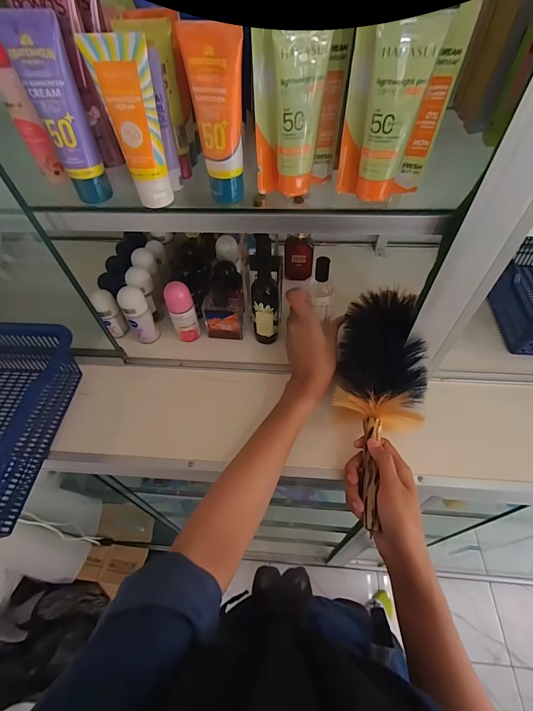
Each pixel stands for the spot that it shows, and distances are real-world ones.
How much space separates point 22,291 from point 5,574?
33.02 inches

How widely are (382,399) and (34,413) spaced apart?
413 mm

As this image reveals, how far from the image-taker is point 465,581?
1.174m

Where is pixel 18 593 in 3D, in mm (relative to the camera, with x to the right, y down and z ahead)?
(-790, 758, 1043)

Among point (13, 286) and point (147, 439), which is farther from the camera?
point (13, 286)

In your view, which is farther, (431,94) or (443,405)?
(443,405)

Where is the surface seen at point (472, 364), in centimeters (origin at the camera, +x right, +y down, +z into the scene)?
(40.5, 1.8, 64.3)

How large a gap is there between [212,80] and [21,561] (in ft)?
4.240

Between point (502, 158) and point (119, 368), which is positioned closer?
point (502, 158)

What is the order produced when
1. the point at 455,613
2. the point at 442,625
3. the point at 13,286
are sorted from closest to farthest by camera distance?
the point at 442,625, the point at 13,286, the point at 455,613

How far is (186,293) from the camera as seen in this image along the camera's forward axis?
0.489 meters

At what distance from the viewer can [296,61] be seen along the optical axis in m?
0.245

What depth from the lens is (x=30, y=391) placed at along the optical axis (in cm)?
38.4

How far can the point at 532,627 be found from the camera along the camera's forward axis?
106.1cm

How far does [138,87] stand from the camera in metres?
0.261

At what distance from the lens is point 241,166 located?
31.1 cm

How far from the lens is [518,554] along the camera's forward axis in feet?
3.837

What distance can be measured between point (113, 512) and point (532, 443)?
1207 millimetres

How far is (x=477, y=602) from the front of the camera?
3.741 feet

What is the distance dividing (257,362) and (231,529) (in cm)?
27.9

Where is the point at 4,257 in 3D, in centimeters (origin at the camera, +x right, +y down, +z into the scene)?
(-53.4, -20.0, 66.6)

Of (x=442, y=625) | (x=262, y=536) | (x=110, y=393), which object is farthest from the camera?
(x=262, y=536)

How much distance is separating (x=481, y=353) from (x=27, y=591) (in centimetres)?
147.6
